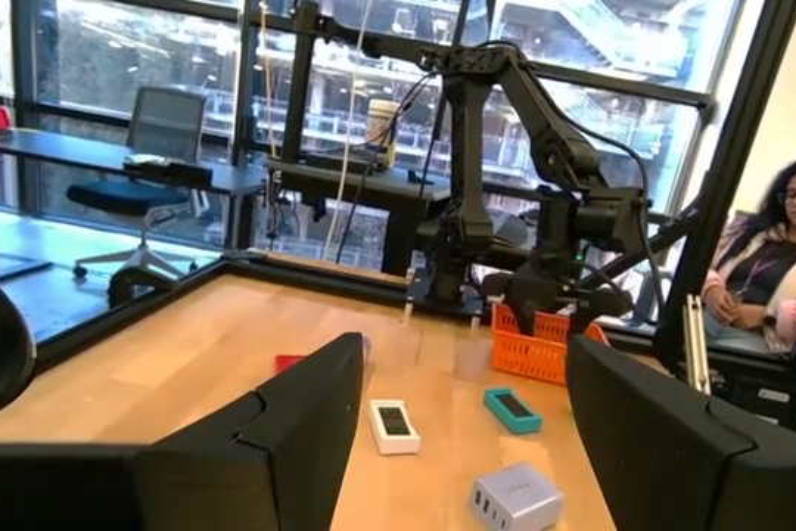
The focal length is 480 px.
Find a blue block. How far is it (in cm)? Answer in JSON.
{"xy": [524, 425], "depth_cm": 49.4}
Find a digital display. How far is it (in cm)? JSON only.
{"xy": [392, 418], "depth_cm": 45.5}
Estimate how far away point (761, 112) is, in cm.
66.8
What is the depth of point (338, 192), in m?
1.225
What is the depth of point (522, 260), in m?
1.111
